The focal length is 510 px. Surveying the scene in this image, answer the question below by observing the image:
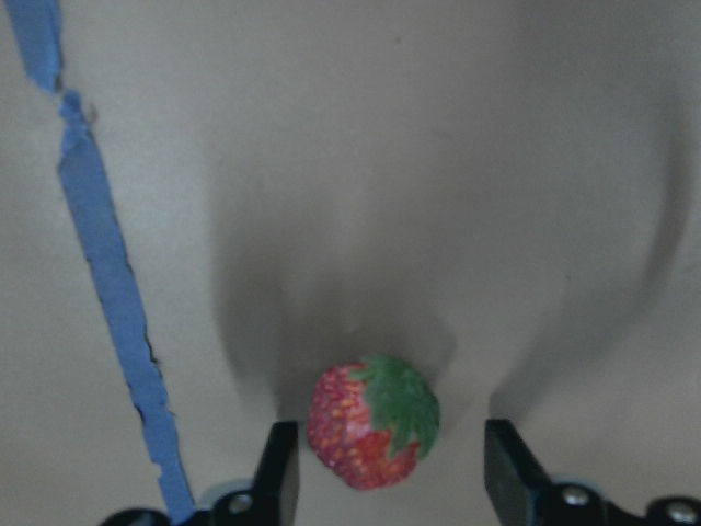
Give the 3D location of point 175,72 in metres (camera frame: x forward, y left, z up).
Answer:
(0.099, 0.034, 0.037)

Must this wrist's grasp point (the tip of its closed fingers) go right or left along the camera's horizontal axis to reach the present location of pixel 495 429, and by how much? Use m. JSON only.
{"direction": "right", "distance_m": 0.029}

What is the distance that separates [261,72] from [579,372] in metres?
0.119

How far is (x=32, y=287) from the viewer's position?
120mm

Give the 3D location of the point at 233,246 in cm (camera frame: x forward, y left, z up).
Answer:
(11.9, 2.8, 0.4)

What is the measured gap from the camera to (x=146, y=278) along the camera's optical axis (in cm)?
12.1

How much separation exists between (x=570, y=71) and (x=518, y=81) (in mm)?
11

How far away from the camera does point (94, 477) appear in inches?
6.03

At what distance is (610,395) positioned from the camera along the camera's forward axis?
154 mm

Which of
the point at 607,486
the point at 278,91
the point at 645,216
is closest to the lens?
the point at 278,91

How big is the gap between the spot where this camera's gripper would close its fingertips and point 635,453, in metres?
0.083

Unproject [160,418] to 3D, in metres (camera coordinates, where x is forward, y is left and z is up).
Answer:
(0.143, 0.054, -0.043)

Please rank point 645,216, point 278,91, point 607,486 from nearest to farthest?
point 278,91 → point 645,216 → point 607,486

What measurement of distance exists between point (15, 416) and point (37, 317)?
36mm

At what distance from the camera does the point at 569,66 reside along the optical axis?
0.104 m

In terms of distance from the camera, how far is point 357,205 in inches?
4.56

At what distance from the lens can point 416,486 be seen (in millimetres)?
168

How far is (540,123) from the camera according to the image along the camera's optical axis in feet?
0.360

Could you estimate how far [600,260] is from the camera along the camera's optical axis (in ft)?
0.423

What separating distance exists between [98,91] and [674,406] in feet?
0.589

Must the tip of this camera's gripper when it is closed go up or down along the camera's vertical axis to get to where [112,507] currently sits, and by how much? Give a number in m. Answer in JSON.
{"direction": "down", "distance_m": 0.019}

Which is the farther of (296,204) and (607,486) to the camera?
(607,486)

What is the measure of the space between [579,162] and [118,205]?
0.103 metres

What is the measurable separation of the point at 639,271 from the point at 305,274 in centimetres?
8.6

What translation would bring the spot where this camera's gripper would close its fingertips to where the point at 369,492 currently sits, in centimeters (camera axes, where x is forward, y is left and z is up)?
(0.7, 0.6, -1.7)

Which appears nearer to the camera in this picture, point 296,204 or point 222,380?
point 296,204

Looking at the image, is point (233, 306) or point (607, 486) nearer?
point (233, 306)
